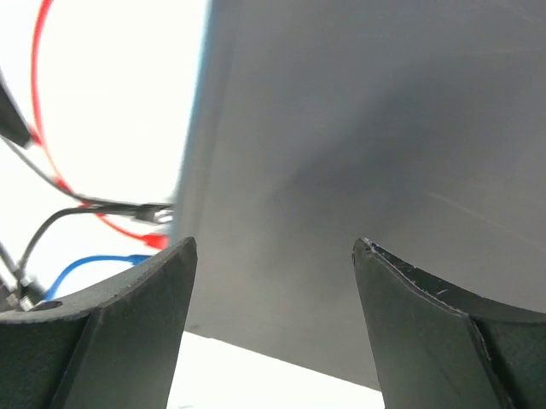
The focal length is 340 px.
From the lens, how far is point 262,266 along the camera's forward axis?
0.787 ft

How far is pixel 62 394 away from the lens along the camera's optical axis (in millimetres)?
63

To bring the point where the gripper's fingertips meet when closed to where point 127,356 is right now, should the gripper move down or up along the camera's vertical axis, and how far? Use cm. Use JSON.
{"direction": "down", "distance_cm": 2.1}

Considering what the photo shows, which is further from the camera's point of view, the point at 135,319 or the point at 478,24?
the point at 478,24

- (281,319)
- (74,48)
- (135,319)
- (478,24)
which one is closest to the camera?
(135,319)

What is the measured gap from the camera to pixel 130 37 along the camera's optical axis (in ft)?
0.91

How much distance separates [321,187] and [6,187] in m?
0.31

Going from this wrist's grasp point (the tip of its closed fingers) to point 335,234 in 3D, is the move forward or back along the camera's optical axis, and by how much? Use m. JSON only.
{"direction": "forward", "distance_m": 0.079}

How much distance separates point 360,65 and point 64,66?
0.26 meters

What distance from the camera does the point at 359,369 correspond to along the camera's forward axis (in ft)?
0.78

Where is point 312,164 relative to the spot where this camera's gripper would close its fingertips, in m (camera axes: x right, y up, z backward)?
(0.025, 0.045, -0.075)

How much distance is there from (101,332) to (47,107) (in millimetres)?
309

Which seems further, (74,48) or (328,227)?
(74,48)

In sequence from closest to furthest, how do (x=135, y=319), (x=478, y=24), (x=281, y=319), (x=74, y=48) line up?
1. (x=135, y=319)
2. (x=478, y=24)
3. (x=281, y=319)
4. (x=74, y=48)

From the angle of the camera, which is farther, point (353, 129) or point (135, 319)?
point (353, 129)

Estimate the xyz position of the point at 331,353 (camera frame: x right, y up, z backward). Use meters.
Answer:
(0.039, -0.106, -0.239)

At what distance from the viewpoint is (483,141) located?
204mm

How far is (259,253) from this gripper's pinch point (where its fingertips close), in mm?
92

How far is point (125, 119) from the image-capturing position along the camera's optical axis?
28.8 centimetres

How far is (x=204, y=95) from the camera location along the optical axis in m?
0.23

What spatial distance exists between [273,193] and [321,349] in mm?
118

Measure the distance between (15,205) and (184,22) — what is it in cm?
23.9

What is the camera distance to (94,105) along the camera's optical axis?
0.955ft

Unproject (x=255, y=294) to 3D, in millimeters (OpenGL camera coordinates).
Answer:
(-16, -64, -243)

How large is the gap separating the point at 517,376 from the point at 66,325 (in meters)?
0.08

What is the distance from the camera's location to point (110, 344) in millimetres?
74

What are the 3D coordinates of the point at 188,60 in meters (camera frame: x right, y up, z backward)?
(-0.073, 0.120, -0.271)
